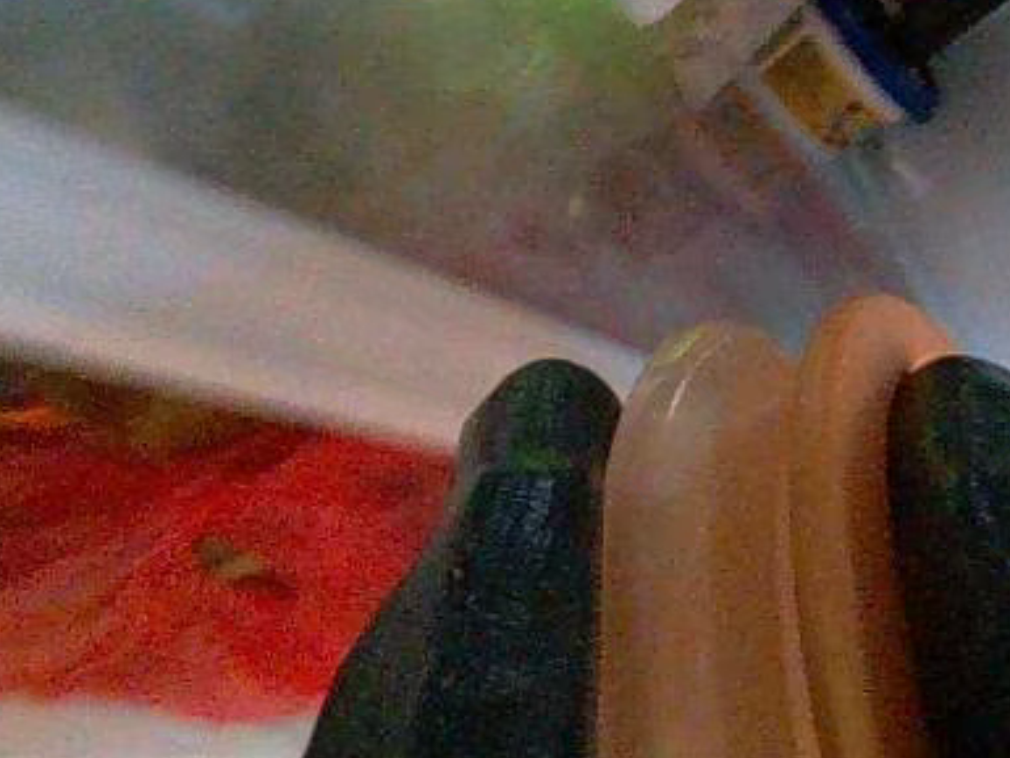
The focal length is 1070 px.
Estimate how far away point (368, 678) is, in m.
0.064
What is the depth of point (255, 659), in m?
0.320
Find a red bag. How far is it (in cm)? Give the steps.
Position in the image: (208, 583)
Edges: (171, 460), (171, 709)
Apparent span = 709 - 460 = 249 px
True span ≈ 7.7 cm
Distance from the camera = focal length * true span / apparent span = 1070 * 7.7 / 249 = 33.1 cm
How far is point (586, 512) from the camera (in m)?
0.077
